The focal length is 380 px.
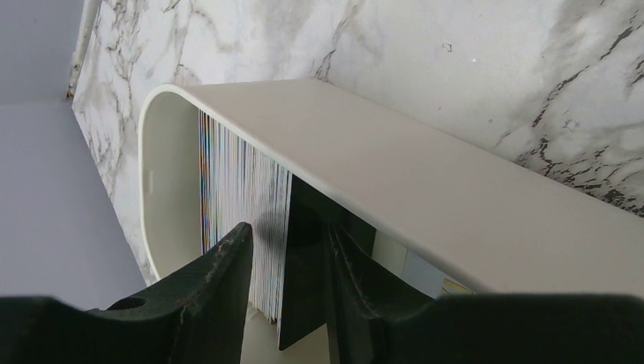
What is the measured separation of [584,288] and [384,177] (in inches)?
1.96

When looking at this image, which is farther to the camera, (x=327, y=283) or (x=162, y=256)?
(x=162, y=256)

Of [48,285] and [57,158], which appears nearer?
[48,285]

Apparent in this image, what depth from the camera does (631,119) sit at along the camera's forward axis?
0.12 meters

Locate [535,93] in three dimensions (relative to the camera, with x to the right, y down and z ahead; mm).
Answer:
(71, -29, 129)

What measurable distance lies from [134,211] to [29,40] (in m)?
0.21

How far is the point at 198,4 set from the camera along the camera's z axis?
0.778ft

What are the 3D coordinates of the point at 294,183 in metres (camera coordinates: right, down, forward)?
(-0.009, 0.001, 0.127)

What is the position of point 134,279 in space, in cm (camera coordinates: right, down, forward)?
(-22.9, 12.0, 45.6)

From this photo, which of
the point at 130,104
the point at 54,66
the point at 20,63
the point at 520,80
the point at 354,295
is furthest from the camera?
the point at 54,66

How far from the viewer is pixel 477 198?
0.10 m

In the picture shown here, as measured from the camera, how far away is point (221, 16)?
0.738 feet

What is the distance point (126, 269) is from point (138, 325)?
0.47m

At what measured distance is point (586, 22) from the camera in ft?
0.38

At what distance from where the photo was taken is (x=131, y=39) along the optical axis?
1.006 feet

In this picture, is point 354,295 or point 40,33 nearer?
point 354,295

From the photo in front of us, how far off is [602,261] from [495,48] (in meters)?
0.08

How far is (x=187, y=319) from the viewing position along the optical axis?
0.218 feet

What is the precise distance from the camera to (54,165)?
45.2 centimetres

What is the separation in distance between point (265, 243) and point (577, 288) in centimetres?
10.0

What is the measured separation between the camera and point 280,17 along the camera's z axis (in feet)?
0.64

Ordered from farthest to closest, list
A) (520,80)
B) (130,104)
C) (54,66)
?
(54,66)
(130,104)
(520,80)

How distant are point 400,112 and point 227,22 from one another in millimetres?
126
